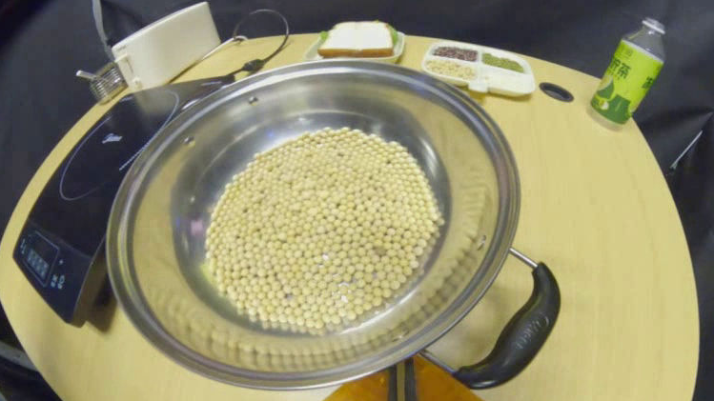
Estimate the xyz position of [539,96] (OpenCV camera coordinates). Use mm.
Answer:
(250, -181, 360)

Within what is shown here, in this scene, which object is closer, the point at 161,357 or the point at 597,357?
the point at 597,357

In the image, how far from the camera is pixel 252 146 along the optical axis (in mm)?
259

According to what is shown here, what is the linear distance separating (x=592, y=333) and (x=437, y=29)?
69.5 cm

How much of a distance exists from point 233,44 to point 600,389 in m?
0.882

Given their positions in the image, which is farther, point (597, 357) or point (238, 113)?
point (238, 113)

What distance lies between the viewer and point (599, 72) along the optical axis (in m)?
0.503

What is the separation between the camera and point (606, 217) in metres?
0.222

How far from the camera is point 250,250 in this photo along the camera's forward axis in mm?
212

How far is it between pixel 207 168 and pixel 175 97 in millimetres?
185

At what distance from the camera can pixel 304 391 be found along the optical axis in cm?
15.8

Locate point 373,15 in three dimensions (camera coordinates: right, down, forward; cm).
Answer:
(1.8, -48.6, 58.3)

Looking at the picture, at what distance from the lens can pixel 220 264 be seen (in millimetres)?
206

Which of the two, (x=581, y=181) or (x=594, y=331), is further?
(x=581, y=181)

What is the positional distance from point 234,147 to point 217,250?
0.337 ft

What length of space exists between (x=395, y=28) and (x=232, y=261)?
65.8 centimetres

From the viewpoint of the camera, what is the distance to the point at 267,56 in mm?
497

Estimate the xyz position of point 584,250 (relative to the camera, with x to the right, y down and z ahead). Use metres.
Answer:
(0.192, 0.041, 0.204)

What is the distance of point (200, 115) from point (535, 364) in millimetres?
339

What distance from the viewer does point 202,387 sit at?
6.39 inches

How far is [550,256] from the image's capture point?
0.672ft
